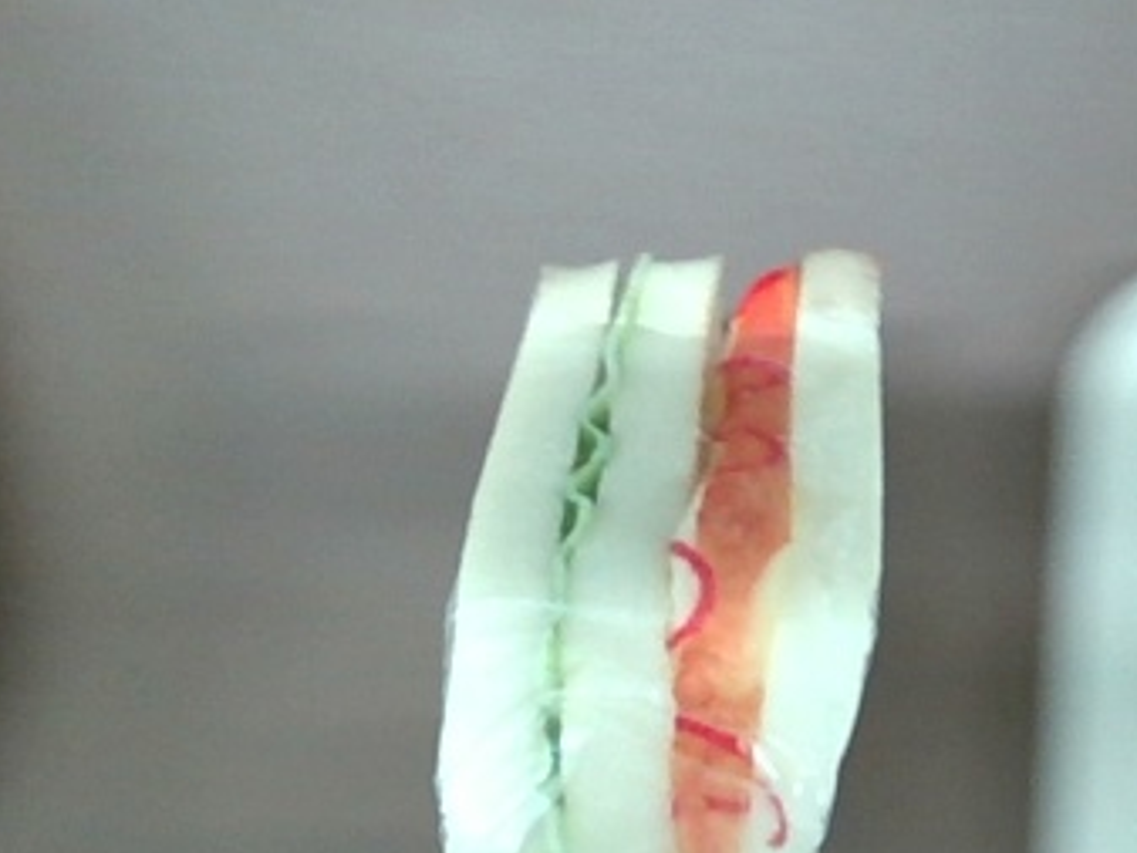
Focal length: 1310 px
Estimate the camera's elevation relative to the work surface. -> ~281 mm
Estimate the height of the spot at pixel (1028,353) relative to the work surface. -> ~0 mm
